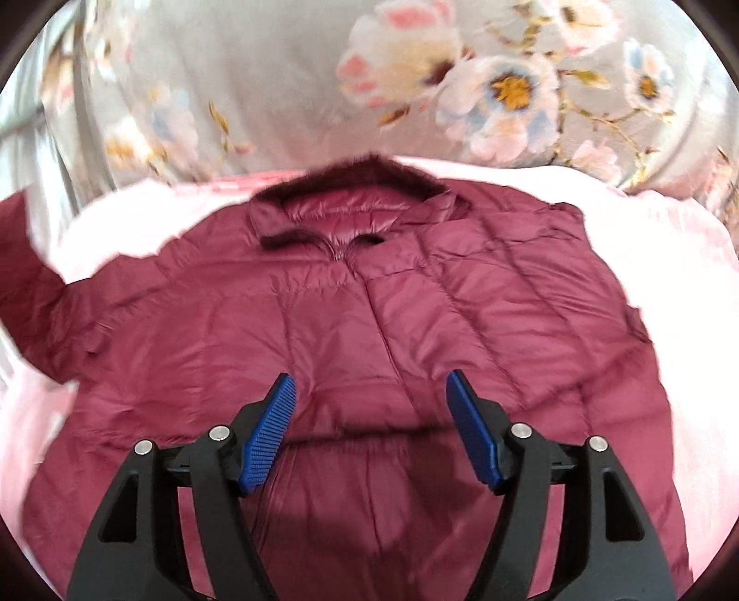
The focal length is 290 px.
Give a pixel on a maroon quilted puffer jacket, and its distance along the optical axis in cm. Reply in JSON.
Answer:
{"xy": [369, 323], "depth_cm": 20.0}

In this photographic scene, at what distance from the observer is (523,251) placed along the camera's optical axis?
0.684 ft

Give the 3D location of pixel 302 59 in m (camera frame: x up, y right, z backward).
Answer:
(0.329, -0.091, -0.279)

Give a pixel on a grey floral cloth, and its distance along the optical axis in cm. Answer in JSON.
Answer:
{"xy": [323, 83], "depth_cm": 31.2}

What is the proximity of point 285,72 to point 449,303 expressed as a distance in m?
0.381

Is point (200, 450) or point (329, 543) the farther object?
point (329, 543)

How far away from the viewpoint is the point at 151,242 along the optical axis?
0.345m

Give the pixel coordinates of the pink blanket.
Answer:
(683, 296)

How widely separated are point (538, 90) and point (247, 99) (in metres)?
0.448

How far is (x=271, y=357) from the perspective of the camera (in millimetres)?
188

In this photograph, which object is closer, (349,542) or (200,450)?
(200,450)

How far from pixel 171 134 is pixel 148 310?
36.8cm

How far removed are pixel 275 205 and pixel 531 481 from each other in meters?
0.355

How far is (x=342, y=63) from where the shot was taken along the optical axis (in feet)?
0.935

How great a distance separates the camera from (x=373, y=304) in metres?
0.212

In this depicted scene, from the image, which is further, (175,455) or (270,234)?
(270,234)

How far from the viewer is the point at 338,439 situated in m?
0.139

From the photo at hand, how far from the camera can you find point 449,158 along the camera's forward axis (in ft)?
1.386

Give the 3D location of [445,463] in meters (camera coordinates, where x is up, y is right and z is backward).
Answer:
(-0.081, 0.038, -0.122)

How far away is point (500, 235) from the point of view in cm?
22.5
